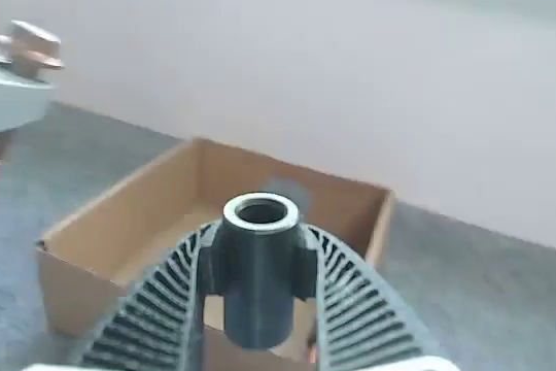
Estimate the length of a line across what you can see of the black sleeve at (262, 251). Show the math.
Physical size ≈ 3.8 cm
Edges: (262, 193), (262, 348)
Apparent size = 348 - 193 = 155 px
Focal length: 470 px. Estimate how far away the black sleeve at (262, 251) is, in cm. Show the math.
Distance from the camera = focal length · physical size / apparent size = 470 · 3.8 / 155 = 11.5 cm
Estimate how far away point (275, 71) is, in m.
0.50
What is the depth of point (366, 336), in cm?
8.5
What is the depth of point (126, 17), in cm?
54.7
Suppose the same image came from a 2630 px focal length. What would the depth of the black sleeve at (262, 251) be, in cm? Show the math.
Distance from the camera = focal length · physical size / apparent size = 2630 · 3.8 / 155 = 64.5 cm
